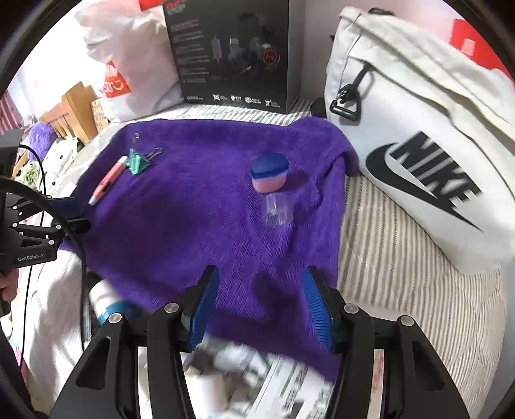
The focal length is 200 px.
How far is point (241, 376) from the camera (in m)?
0.117
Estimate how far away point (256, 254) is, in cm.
16.3
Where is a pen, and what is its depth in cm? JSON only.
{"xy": [118, 168], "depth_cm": 22.5}
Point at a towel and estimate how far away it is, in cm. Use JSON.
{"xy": [190, 213], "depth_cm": 18.9}
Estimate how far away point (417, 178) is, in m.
0.141
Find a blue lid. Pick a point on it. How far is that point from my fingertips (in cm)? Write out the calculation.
Where the fingertips would meet: pixel (263, 273), depth ≈ 12.9 cm
Blue lid: pixel (269, 165), depth ≈ 17.3 cm
Forward = object depth − fingertip depth = 17.3 − 12.9 = 4.4 cm
Right of the fingertips ≈ 0.6 cm
Down from the fingertips ≈ -8.5 cm
Total distance = √(forward² + right² + down²) = √(4.4² + 0.6² + (-8.5)²) = 9.6 cm
